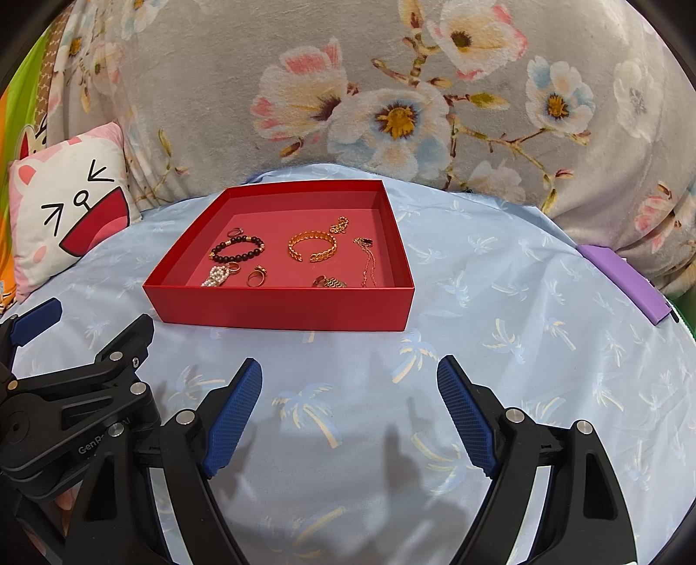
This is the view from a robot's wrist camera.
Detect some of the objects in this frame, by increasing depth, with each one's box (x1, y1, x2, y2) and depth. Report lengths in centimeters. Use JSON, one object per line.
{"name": "white pearl jewelry", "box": [201, 266, 231, 286], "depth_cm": 26.7}
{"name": "red box", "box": [144, 180, 415, 331], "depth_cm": 26.9}
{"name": "gold ring", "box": [312, 275, 348, 288], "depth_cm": 27.2}
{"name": "gold ring", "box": [288, 231, 337, 263], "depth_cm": 30.0}

